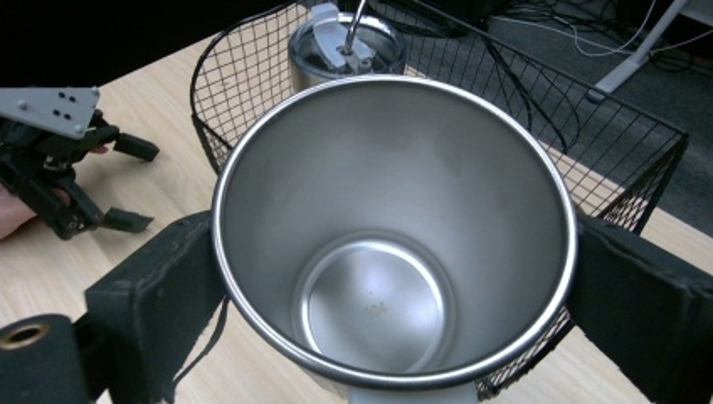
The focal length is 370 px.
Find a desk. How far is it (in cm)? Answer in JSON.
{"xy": [152, 101], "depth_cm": 47.7}
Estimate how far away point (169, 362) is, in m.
0.07
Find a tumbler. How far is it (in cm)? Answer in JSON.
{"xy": [345, 46], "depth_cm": 27.1}
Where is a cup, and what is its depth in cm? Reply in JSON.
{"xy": [379, 253], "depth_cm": 13.6}
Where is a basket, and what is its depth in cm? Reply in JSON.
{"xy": [587, 143], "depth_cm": 139.5}
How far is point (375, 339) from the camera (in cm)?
11.7
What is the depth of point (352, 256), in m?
0.14
